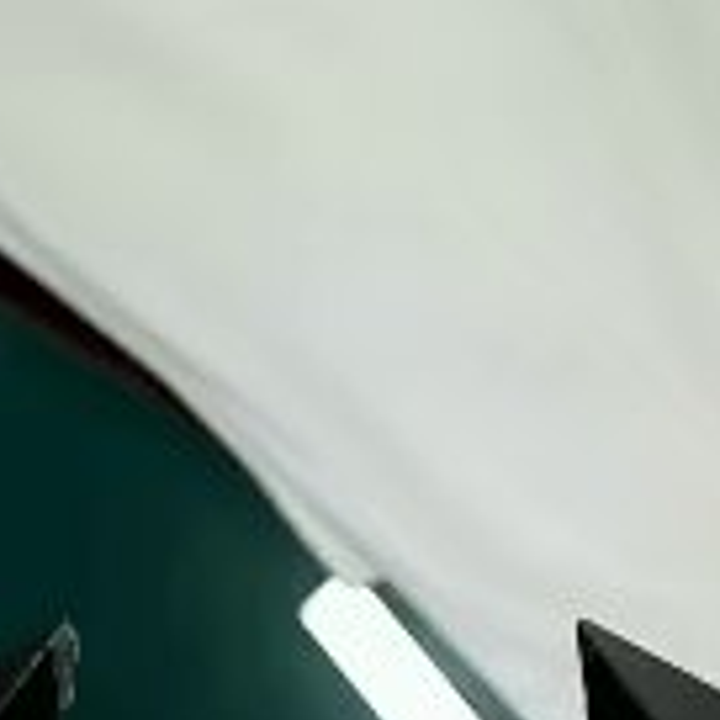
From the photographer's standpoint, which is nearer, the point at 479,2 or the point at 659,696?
the point at 659,696

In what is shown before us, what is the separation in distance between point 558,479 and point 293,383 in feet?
0.31

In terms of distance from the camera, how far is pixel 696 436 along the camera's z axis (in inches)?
15.49

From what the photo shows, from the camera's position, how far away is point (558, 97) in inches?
15.79

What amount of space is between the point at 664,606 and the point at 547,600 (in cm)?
3.7

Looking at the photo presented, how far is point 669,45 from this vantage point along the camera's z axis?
0.39 meters

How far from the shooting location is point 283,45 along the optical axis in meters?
0.42

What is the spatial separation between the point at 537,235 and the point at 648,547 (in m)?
0.11

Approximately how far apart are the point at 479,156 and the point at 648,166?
5.3cm

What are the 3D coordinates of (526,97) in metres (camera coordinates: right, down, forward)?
(0.053, -0.083, 0.404)

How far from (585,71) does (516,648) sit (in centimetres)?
18.9

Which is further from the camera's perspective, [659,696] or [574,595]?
[574,595]

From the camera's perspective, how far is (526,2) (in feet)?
1.32

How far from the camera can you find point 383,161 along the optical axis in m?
0.41

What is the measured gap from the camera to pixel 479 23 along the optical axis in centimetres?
40.7

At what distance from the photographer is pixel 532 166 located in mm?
404

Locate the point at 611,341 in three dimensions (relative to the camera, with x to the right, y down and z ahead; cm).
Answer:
(8.0, -0.5, 40.0)

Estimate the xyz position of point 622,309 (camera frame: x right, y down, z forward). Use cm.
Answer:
(8.3, -1.5, 39.8)

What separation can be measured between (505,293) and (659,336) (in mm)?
50

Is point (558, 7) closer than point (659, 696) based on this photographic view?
No

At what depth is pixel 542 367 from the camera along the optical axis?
40.6cm
